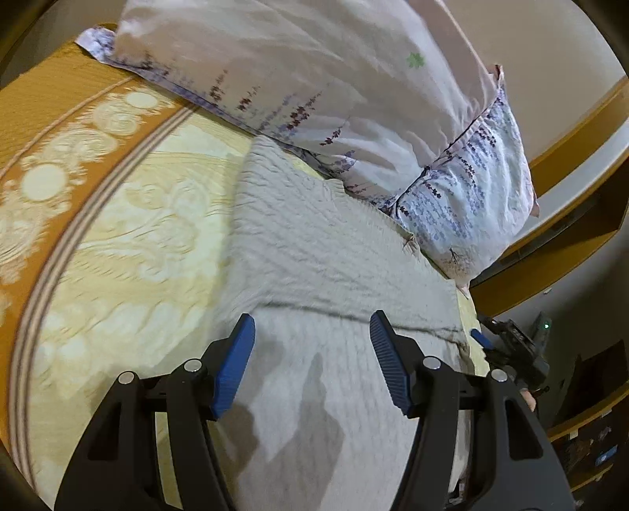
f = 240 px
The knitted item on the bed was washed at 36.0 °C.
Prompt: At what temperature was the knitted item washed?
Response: 36.0 °C

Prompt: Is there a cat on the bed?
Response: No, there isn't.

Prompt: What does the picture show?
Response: A robot gripper is over a bed with a yellow patterned cover, a pale knitted cloth item and floral pillows.

Prompt: What distance is the spot at pixel column 232, row 149 from the camera at? Round it.
Response: 0.23 meters.

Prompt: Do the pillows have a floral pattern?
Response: Yes, they do.

Prompt: Tell me how much more distant the spot at pixel column 309, row 271 is than the spot at pixel column 388, row 374. Round it.
Response: 0.12 meters.

